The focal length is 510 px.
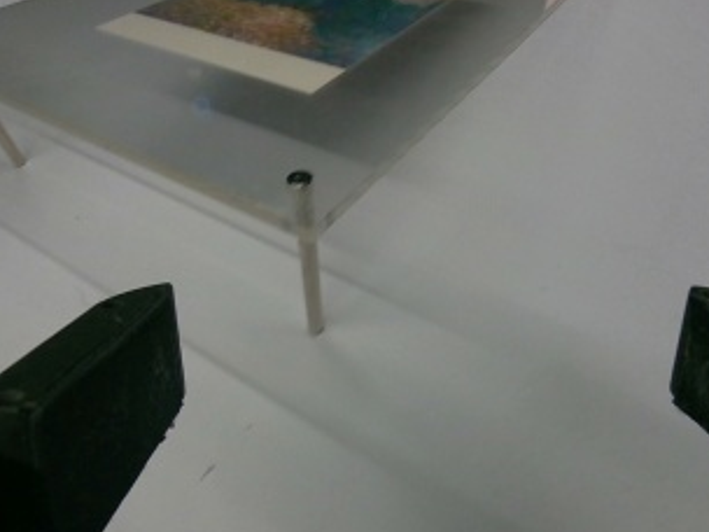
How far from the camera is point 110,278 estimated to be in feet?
0.748

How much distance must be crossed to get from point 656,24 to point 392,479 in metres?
0.285

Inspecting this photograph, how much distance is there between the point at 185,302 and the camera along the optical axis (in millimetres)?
214

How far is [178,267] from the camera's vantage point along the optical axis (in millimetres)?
226

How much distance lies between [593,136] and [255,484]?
0.685 ft

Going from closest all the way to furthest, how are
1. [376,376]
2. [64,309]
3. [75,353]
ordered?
[75,353] < [376,376] < [64,309]

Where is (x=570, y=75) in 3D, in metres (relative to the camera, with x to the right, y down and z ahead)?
(0.115, -0.101, 0.263)

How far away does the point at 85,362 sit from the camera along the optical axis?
65 mm

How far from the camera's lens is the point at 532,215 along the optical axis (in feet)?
0.697

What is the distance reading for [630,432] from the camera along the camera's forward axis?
0.508ft

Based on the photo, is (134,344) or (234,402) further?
(234,402)

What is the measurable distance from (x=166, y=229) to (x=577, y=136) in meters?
0.199

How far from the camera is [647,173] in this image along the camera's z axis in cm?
21.7

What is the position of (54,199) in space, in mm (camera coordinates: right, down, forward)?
(-154, -34, 267)

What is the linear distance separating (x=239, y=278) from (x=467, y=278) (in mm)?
95

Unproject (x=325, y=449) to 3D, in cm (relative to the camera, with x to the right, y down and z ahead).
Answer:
(-0.9, 6.1, 16.8)

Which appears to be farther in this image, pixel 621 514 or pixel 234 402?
pixel 234 402

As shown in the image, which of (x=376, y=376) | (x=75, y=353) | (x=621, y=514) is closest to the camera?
(x=75, y=353)

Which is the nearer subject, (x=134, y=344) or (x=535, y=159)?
(x=134, y=344)

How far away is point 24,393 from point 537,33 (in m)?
0.312

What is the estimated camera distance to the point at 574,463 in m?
0.152

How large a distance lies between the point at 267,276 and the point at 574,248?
4.98 inches

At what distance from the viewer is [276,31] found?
9.30 inches
